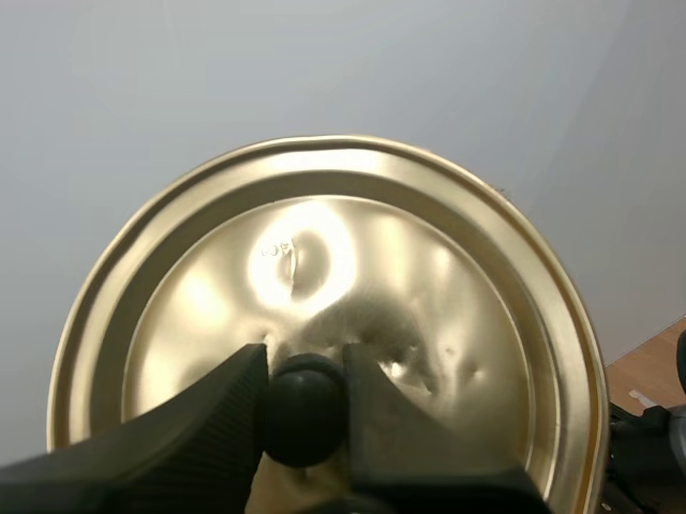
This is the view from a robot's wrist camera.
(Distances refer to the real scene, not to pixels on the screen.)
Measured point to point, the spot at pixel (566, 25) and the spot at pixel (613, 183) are 0.211 metres apart.
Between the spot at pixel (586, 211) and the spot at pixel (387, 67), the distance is 0.329 metres.
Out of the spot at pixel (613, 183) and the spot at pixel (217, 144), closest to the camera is the spot at pixel (217, 144).
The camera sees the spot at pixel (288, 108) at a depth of 0.417 metres.
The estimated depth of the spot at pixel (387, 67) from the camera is 0.430 metres.
